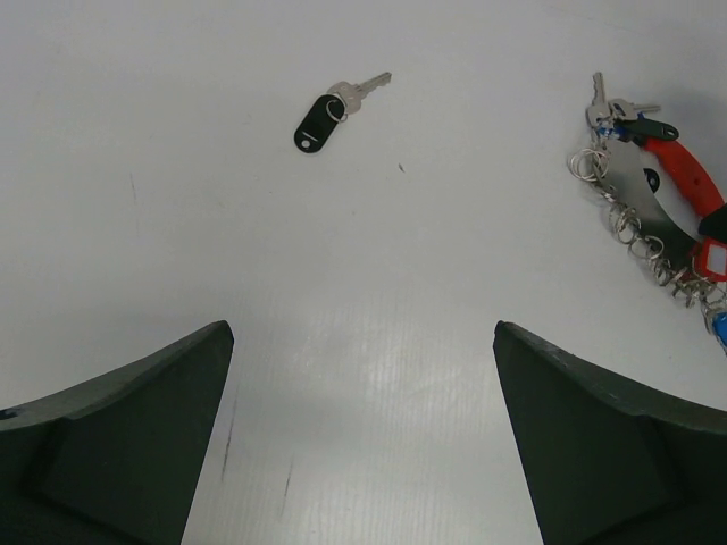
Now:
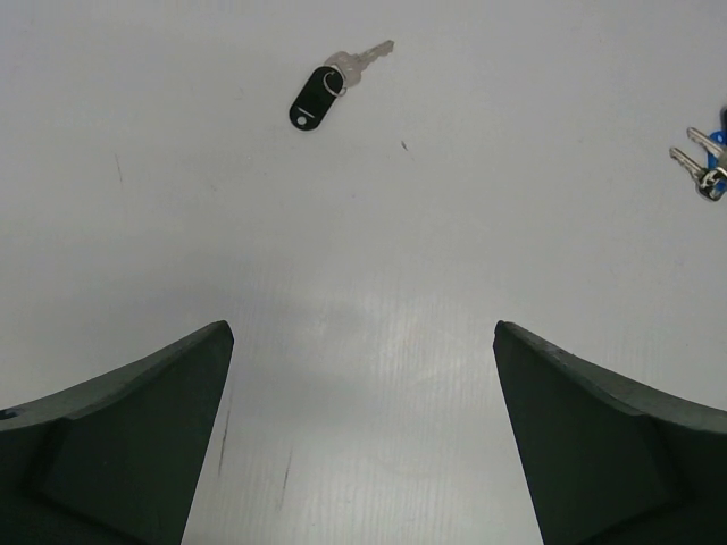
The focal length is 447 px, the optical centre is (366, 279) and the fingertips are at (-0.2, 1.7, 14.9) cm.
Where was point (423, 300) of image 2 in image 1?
[419, 312]
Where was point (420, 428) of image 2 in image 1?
[418, 437]
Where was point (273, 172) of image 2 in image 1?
[278, 191]
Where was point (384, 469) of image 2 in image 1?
[383, 478]
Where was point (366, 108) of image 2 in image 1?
[366, 133]
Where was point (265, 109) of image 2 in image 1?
[271, 133]
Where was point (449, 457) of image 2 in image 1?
[446, 465]
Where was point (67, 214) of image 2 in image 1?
[82, 230]
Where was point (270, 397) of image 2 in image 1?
[271, 410]
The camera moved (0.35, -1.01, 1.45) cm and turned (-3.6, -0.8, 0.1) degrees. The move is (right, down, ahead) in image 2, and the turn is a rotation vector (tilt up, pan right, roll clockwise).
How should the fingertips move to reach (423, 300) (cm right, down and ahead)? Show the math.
Match in image 1: (419, 312)
Lens distortion: small
Corrected for the turn = (419, 312) rotated by (3.6, 0.8, -0.1) degrees = (425, 284)
Parallax in y = 284 - 300 = -16 px
Pixels from centre = 284 - 279 = 5 px
Depth = (focal length * move down - pixels from centre * move ahead) / parallax = (447 * (-1.01) - 5 * 1.45) / (-16) = (-451.47 - 7.25) / (-16) = -458.72 / (-16) = 28.7 cm
Right of the camera = (x - centre x) * depth / focal length = (423 - 366) * 28.7 / 447 = 3.7 cm
Down from the camera = (y - centre y) * depth / focal length = (300 - 279) * 28.7 / 447 = 1.3 cm
Offset = (right, down, depth) - fingertips = (3.7, 1.3, 28.7) - (-0.2, 1.7, 14.9) = (3.9, -0.4, 13.8) cm
Is that point where the fingertips would close? no
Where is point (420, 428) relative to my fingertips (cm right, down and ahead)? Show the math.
Match in image 1: (418, 437)
Lens distortion: small
Corrected for the turn = (418, 437) rotated by (3.6, 0.8, -0.1) degrees = (423, 406)
Parallax in y = 406 - 428 = -22 px
Pixels from centre = 406 - 279 = 127 px
Depth = (focal length * move down - pixels from centre * move ahead) / parallax = (447 * (-1.01) - 127 * 1.45) / (-22) = (-451.47 - 184.15) / (-22) = -635.62 / (-22) = 28.9 cm
Right of the camera = (x - centre x) * depth / focal length = (420 - 366) * 28.9 / 447 = 3.5 cm
Down from the camera = (y - centre y) * depth / focal length = (428 - 279) * 28.9 / 447 = 9.6 cm
Offset = (right, down, depth) - fingertips = (3.5, 9.6, 28.9) - (-0.2, 1.7, 14.9) = (3.7, 7.9, 14.0) cm
Is that point where the fingertips would close? no
